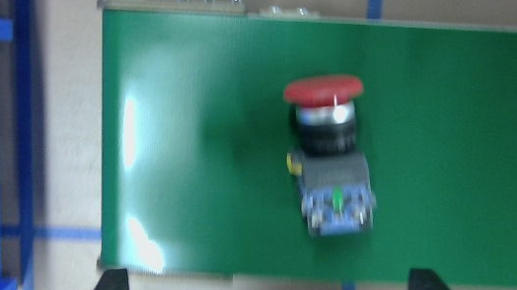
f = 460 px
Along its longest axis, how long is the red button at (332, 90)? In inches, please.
1.7 in
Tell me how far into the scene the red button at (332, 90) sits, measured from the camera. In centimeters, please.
24.0 cm
